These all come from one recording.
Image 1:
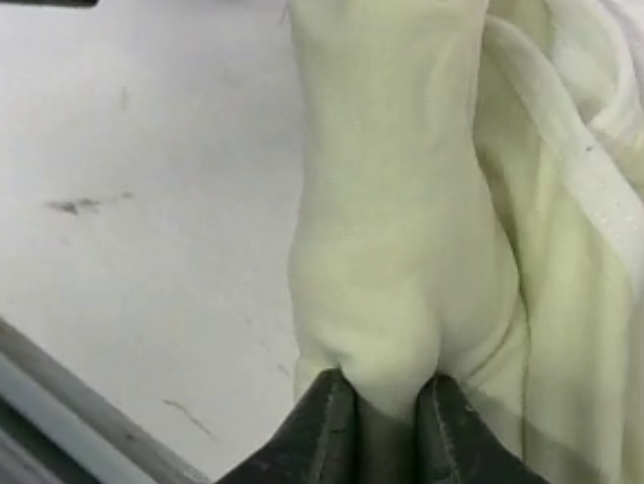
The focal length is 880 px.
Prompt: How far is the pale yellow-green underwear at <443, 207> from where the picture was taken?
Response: 13.1 cm

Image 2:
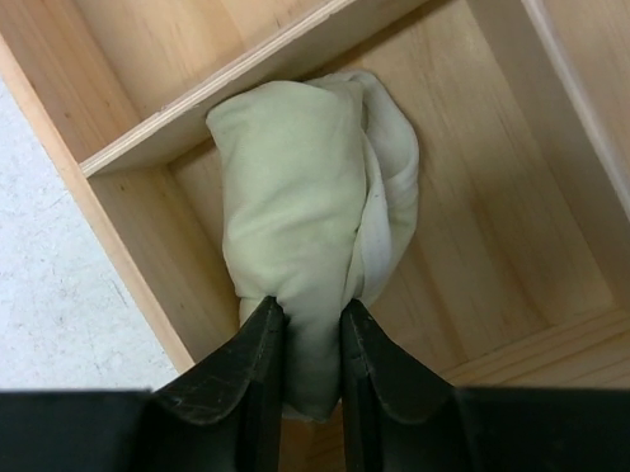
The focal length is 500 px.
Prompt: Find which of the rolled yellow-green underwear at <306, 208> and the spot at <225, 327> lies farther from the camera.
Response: The spot at <225, 327>

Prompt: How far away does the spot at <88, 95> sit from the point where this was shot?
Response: 14.3 cm

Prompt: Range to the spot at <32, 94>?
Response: 12.2 cm

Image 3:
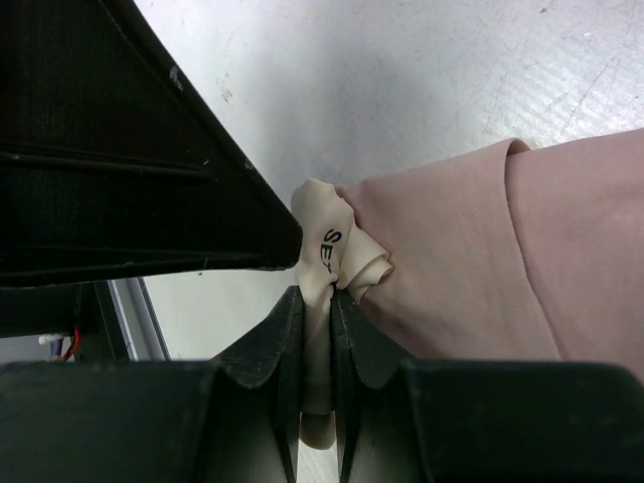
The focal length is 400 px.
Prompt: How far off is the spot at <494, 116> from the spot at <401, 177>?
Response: 3.5 cm

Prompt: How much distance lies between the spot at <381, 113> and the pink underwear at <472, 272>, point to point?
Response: 6.7 cm

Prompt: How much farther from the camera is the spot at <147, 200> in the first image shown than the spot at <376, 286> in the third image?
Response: 6.7 cm

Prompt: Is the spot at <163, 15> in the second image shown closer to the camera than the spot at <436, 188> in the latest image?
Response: No

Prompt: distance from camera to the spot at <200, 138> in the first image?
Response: 20.1 cm

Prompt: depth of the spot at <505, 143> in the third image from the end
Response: 14.1 cm

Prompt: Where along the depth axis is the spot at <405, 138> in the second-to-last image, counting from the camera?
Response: 14.1 cm

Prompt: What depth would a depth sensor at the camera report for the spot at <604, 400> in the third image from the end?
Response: 13.5 cm

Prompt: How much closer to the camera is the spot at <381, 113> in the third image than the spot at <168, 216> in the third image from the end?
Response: 5.8 cm

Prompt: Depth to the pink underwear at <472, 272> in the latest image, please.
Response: 12.1 cm

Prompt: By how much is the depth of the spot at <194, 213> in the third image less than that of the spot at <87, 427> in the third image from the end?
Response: 12.5 cm

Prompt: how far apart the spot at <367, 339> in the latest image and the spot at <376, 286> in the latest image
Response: 5.2 cm

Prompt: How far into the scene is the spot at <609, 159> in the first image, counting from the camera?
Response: 13.5 cm

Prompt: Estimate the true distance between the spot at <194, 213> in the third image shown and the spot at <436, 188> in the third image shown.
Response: 7.7 cm

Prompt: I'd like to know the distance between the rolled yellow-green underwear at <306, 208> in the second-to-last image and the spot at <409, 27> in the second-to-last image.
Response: 6.4 cm

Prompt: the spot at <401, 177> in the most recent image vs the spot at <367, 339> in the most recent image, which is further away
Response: The spot at <401, 177> in the most recent image

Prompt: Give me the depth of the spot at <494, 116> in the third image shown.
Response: 12.0 cm

